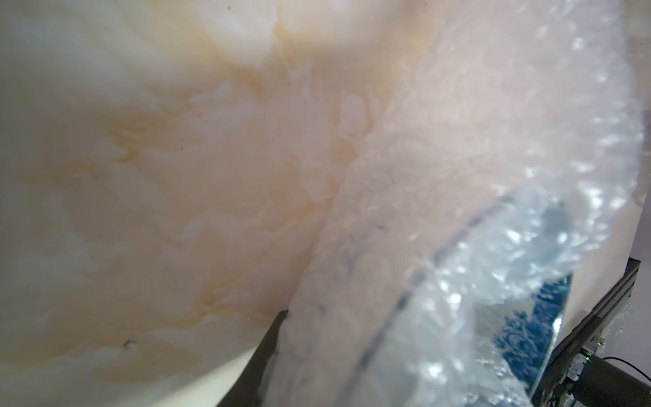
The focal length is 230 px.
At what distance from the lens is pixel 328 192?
0.095 metres

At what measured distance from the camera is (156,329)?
0.076 m

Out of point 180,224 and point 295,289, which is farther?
point 295,289

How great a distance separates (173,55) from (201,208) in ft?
0.138

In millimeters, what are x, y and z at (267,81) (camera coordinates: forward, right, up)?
(76, -20, 36)

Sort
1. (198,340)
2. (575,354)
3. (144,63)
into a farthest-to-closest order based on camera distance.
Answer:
(575,354) → (198,340) → (144,63)

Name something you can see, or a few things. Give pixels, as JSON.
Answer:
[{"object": "wrap", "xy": [440, 176]}]

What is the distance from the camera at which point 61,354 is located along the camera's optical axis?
0.065 m

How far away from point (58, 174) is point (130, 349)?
54mm

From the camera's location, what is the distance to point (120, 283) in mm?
69

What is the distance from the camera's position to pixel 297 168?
87 millimetres

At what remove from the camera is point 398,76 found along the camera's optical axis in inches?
3.87

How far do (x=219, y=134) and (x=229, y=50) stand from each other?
2.4 cm

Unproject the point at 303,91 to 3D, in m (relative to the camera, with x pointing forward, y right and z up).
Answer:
(0.082, -0.009, 0.036)

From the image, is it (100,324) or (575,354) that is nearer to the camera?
(100,324)

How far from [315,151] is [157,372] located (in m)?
0.091

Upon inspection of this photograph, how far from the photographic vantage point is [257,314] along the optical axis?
92 mm

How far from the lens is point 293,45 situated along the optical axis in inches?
3.05
